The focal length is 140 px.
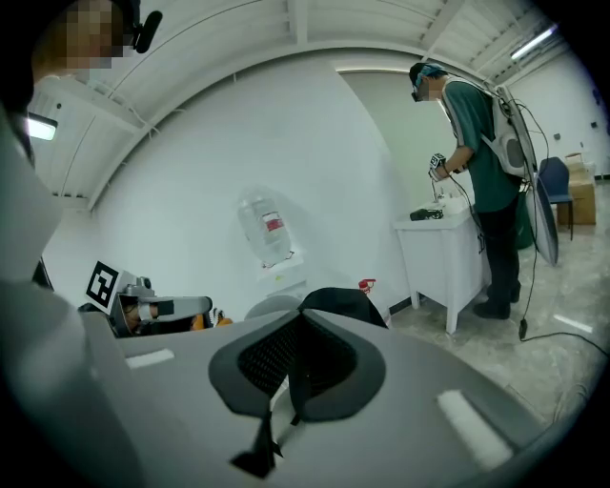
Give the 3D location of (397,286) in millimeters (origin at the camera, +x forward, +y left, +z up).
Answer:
(1194, -893, -424)

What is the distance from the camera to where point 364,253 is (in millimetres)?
1108

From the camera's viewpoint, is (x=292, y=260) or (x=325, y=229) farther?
(x=325, y=229)

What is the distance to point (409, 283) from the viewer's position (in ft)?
3.959

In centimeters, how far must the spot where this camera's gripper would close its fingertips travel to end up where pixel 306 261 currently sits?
95.8

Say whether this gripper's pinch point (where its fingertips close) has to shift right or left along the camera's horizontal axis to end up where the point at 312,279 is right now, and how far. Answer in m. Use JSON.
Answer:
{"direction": "right", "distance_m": 0.072}

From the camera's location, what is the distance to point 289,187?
102.4 centimetres

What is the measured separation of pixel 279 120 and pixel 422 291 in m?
1.941

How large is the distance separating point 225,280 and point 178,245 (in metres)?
0.497

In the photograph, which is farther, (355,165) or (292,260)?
(355,165)

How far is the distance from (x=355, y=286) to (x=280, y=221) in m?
0.777

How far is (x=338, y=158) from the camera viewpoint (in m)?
1.053

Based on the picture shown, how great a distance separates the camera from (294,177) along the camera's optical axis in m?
1.025

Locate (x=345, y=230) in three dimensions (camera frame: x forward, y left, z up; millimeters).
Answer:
(1080, -321, 88)

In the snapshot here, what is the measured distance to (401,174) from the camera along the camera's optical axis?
1115mm

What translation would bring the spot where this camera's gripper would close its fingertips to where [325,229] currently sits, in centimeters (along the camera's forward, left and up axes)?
(95.8, -17.0, 14.6)

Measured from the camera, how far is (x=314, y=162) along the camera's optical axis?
1.035 metres

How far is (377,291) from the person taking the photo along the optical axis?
3.838 ft

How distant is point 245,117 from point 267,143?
1.229 feet

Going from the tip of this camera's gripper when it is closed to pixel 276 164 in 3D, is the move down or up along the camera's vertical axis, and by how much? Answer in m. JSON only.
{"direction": "up", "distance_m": 0.639}

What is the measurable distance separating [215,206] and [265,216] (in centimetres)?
43.7

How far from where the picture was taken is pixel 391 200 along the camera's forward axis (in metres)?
1.107

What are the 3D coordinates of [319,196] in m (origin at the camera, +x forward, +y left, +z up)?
(1.050, -0.121, 0.336)

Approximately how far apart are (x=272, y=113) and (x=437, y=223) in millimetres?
1517
